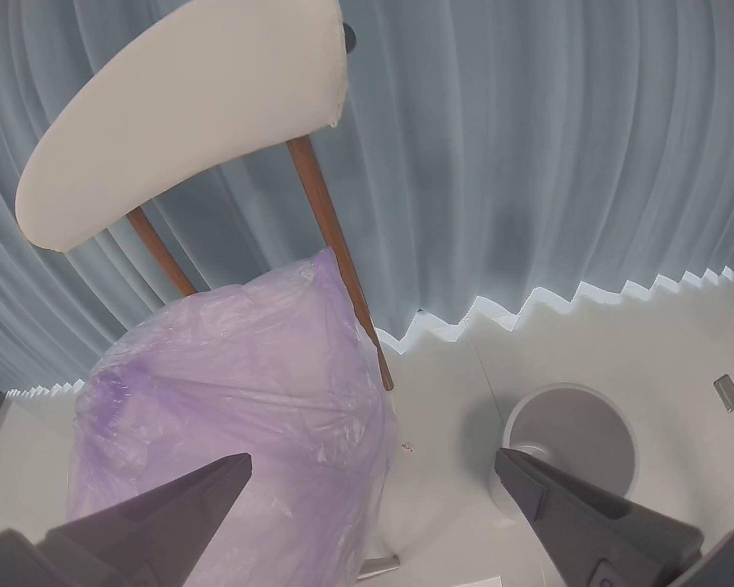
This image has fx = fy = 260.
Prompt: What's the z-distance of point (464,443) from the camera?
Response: Around 53.0 cm

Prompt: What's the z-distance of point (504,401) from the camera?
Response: Around 58.2 cm

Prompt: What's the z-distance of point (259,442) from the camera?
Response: Around 16.9 cm

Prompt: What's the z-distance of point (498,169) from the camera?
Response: Around 54.9 cm

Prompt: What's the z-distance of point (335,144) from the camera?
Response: Around 46.4 cm

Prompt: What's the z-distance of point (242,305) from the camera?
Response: Around 28.5 cm

